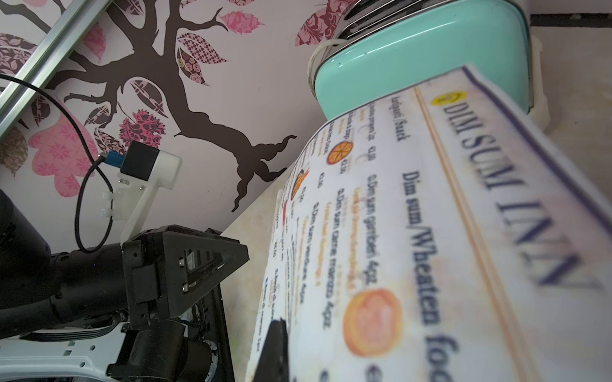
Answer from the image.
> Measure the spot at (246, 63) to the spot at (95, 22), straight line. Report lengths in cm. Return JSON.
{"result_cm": 25.2}
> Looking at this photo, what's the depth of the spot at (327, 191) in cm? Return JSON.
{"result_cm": 10.1}
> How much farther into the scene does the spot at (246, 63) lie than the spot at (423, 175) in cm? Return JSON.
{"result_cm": 43.4}
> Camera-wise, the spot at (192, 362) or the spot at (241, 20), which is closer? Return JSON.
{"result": "spot at (192, 362)"}
